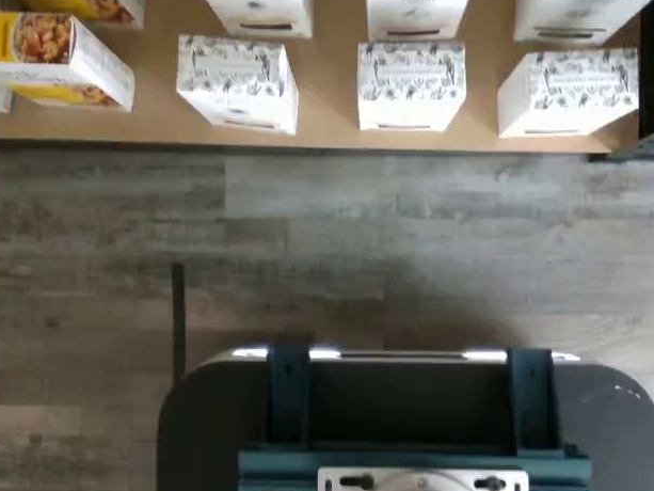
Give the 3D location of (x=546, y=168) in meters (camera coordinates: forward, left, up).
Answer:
(0.960, -0.329, 0.115)

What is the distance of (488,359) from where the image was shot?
0.650 m

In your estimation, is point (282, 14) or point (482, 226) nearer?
point (282, 14)

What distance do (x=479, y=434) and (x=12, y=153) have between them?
31.99 inches

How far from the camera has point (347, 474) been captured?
576 mm

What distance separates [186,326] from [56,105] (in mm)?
367

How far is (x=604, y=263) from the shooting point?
94.9 centimetres

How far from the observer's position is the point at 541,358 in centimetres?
60.1

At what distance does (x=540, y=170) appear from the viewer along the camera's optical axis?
0.961 meters

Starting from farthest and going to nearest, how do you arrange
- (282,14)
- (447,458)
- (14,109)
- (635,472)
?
(14,109) → (282,14) → (635,472) → (447,458)

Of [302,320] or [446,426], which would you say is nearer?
[446,426]

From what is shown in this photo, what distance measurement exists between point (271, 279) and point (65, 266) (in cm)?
31.8

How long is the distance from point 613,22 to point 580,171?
0.743 ft

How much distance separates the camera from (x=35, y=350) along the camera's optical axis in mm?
1003

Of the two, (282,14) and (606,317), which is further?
(606,317)

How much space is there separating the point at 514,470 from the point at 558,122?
0.436 m

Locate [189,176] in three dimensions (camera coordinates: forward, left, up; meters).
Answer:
(0.995, 0.211, 0.106)

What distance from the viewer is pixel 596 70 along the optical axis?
71.3cm

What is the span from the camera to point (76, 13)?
34.63 inches

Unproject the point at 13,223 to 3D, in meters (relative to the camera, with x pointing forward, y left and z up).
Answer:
(1.010, 0.484, 0.034)

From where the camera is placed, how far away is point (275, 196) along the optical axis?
98.6cm

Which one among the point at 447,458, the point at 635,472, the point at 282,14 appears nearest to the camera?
the point at 447,458

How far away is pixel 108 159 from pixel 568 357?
721 mm
